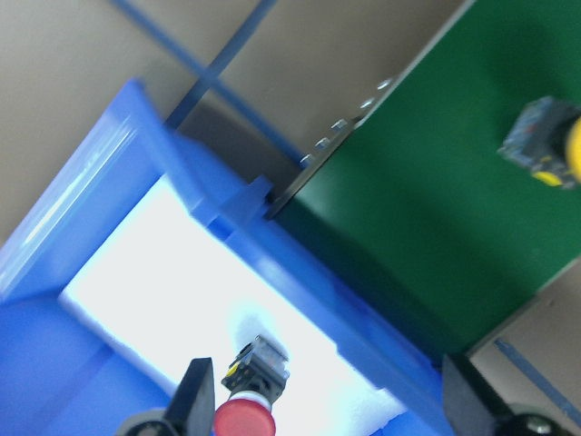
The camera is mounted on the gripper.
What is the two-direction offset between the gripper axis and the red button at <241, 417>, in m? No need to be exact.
0.04 m to the left and 0.07 m down.
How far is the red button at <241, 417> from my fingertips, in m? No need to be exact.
Roughly 0.12 m.
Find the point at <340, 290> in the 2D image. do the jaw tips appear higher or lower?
Lower.
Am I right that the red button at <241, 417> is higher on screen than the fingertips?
No.
